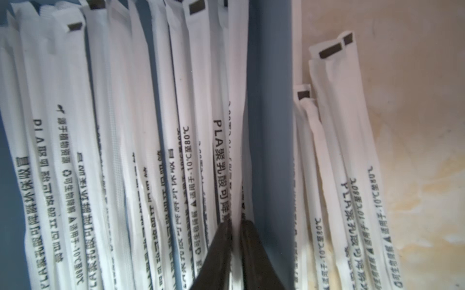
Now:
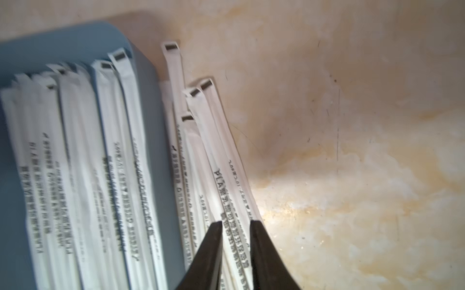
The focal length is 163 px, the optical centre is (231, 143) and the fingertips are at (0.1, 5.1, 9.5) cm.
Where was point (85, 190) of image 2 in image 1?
[126, 201]
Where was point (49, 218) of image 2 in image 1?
[62, 239]
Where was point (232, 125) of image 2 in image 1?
[373, 110]
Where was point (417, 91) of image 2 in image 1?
out of view
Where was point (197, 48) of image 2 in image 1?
out of view
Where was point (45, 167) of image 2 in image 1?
[60, 161]
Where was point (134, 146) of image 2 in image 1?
[215, 134]
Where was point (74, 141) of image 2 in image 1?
[111, 120]
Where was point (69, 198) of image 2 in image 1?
[97, 212]
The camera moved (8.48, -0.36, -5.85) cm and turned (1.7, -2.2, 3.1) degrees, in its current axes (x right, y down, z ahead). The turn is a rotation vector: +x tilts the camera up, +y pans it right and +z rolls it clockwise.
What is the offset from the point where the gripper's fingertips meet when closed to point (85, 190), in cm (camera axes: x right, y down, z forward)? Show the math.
Same point in image 1: (126, 201)
Lens distortion: small
With the camera's turn undone = (126, 201) rotated by (-1.7, 2.2, -3.1) degrees = (137, 210)
Shift in x = 137 - 85 = 52 px
Pixels from centre = 137 - 231 = -94 px
Depth = (focal length × move right - pixels from centre × move ahead) / shift = (163 × 8.48 - (-94) × (-5.85)) / 52 = (1382.24 - 549.9) / 52 = 832.34 / 52 = 16.0 cm
Right of the camera ≈ -14.4 cm
Down from the camera ≈ 4.3 cm
From the fingertips = (right, down, depth) - fingertips = (-14.4, 4.3, 16.0) - (0.1, 5.1, 9.5) = (-14.5, -0.8, 6.5) cm
Between the fingers? no
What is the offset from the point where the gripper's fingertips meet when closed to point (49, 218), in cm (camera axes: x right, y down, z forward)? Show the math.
Same point in image 1: (62, 239)
Lens distortion: small
With the camera's turn undone = (62, 239) rotated by (-1.7, 2.2, -3.1) degrees = (77, 251)
Shift in y = 251 - 218 = 33 px
Pixels from centre = 251 - 143 = 108 px
Depth = (focal length × move down - pixels from centre × move ahead) / shift = (163 × (-0.36) - 108 × (-5.85)) / 33 = (-58.68 - (-631.8)) / 33 = 573.12 / 33 = 17.4 cm
Right of the camera ≈ -19.5 cm
Down from the camera ≈ 7.5 cm
From the fingertips = (right, down, depth) - fingertips = (-19.5, 7.5, 17.4) - (0.1, 5.1, 9.5) = (-19.6, 2.4, 7.9) cm
Between the fingers? no
